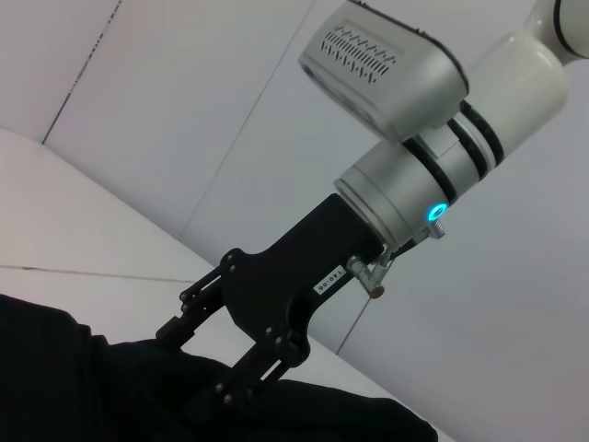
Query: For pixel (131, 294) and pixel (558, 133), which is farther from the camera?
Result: Pixel (558, 133), by depth.
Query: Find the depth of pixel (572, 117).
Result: Looks like 89 centimetres.
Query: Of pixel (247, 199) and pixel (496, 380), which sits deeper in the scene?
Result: Looks like pixel (247, 199).
